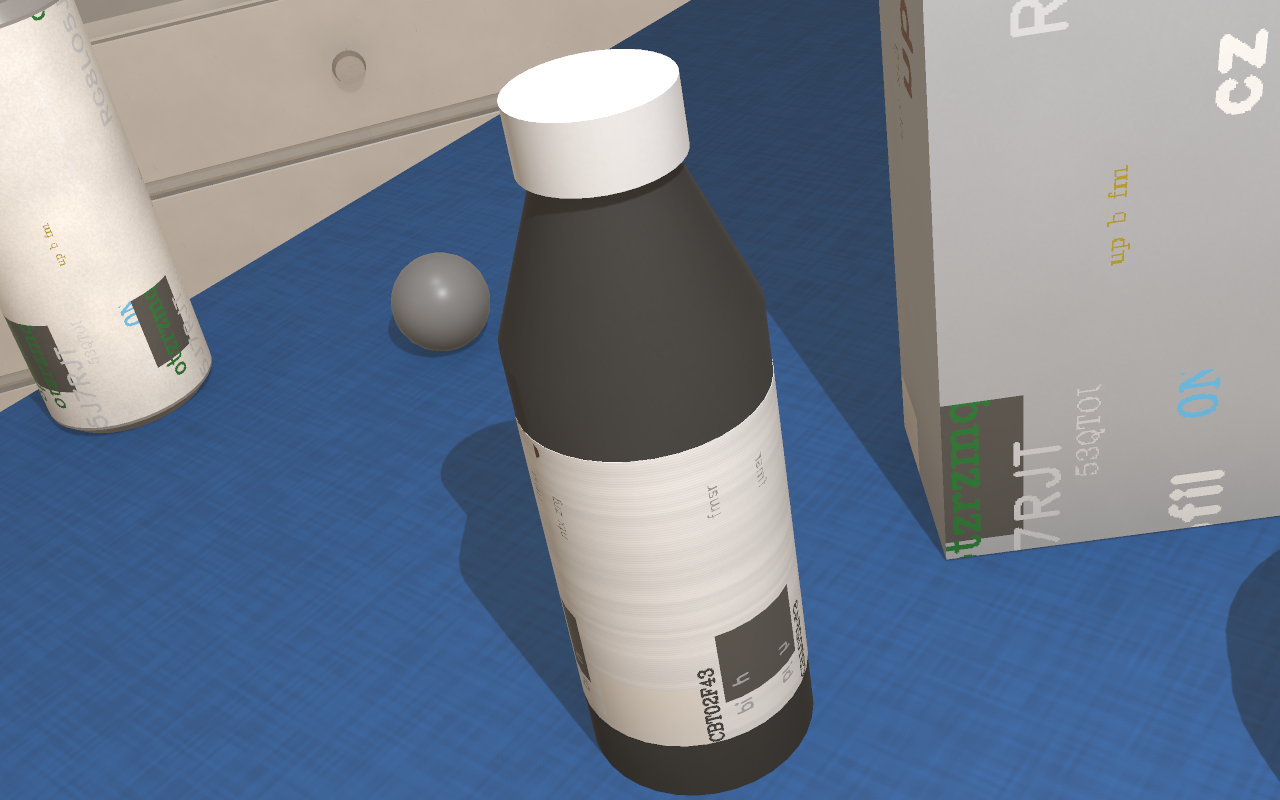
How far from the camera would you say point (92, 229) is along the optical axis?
406mm

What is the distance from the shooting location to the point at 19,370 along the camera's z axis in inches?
48.40

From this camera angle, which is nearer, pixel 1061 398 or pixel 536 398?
pixel 536 398

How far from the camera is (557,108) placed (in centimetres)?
22.2

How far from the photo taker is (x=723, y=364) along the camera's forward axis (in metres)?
0.237

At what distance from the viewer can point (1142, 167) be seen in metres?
0.279

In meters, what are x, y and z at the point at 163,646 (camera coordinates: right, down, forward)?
(-0.120, 0.062, 0.354)

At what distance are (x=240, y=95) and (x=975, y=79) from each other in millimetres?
997

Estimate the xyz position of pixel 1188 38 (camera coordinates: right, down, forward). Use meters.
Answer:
(0.103, -0.068, 0.264)

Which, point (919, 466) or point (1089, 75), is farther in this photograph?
point (919, 466)

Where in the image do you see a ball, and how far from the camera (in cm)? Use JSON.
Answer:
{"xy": [440, 301], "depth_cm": 43.2}

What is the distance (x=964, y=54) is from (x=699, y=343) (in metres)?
0.082

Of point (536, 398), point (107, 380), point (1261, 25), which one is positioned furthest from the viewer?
point (107, 380)

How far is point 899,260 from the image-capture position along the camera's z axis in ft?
1.125

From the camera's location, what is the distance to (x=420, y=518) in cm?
38.1

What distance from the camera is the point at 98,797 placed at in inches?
12.39

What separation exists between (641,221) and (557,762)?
5.19 inches

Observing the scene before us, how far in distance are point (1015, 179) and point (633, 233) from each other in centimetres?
9.4
